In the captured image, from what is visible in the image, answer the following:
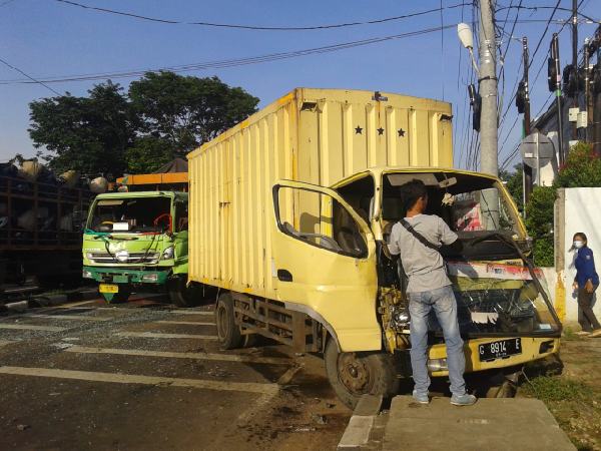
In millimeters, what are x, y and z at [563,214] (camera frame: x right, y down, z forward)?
(4161, -166, 8195)

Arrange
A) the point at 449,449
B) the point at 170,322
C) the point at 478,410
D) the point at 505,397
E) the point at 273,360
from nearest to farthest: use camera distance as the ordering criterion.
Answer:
1. the point at 449,449
2. the point at 478,410
3. the point at 505,397
4. the point at 273,360
5. the point at 170,322

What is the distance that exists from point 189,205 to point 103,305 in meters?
4.66

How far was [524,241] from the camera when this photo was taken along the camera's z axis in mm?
4438

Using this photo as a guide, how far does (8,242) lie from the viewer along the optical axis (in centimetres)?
1232

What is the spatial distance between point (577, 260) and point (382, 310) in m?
4.96

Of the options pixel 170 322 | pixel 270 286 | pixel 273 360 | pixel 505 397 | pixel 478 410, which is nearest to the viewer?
pixel 478 410

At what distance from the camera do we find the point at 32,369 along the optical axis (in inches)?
247

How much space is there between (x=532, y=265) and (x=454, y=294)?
774 millimetres

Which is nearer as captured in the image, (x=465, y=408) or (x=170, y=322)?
(x=465, y=408)

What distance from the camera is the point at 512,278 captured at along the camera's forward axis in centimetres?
418

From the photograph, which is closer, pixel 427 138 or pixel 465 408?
pixel 465 408

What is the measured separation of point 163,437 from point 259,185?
111 inches

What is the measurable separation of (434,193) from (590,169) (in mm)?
5340

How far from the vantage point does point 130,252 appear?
10695mm

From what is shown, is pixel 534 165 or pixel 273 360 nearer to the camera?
pixel 273 360

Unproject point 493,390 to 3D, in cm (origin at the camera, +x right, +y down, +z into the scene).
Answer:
(166, 142, 446)

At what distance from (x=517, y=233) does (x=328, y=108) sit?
2.14 m

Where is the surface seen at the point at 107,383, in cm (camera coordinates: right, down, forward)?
(-212, 174, 570)

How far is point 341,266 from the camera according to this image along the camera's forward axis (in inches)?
162

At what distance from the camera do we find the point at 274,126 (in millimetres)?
5480

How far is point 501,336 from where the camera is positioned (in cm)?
395

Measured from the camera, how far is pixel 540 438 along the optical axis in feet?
10.2
